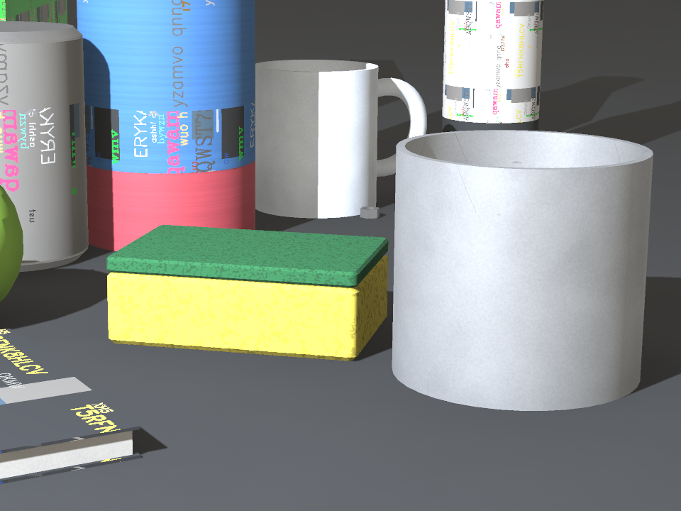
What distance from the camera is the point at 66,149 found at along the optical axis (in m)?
0.689

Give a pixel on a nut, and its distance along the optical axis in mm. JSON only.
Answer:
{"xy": [369, 212], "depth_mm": 816}

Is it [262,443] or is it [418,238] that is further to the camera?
[418,238]

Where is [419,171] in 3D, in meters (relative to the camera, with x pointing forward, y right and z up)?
(0.508, 0.027, 0.029)

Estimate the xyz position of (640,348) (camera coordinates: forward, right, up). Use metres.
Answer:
(0.531, 0.107, -0.033)

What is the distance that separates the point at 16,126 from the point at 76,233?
0.201 feet

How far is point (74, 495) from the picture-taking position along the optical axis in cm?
42.8

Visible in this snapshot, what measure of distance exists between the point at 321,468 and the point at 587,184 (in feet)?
0.425

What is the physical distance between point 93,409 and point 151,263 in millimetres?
106

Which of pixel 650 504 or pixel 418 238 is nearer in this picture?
pixel 650 504

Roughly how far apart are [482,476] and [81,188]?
0.323m

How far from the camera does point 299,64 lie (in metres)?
0.864

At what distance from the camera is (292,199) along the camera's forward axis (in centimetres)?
81.8

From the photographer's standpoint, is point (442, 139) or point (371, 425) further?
point (442, 139)

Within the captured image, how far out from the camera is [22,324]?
1.978ft

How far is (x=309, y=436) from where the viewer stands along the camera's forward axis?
18.82 inches

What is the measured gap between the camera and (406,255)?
522 mm

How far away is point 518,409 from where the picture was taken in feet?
1.657
